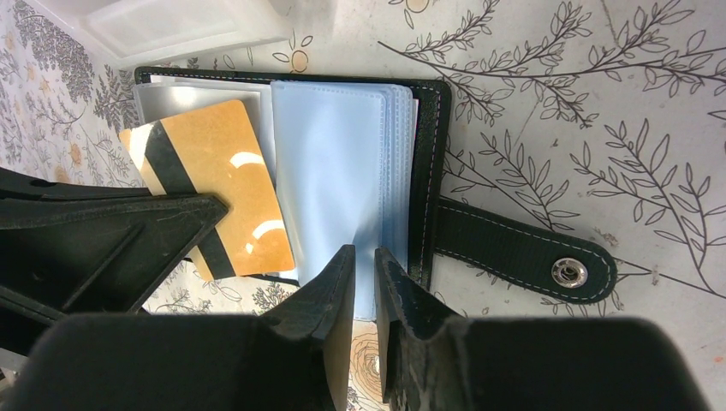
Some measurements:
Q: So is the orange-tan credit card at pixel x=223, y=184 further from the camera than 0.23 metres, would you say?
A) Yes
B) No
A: B
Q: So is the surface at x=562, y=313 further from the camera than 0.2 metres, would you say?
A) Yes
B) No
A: B
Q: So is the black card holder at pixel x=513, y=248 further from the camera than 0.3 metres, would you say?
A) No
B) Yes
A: A
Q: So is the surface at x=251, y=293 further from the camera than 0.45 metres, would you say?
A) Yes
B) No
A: B
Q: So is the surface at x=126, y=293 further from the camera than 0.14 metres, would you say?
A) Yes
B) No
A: A
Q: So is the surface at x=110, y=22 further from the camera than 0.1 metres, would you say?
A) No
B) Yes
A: B
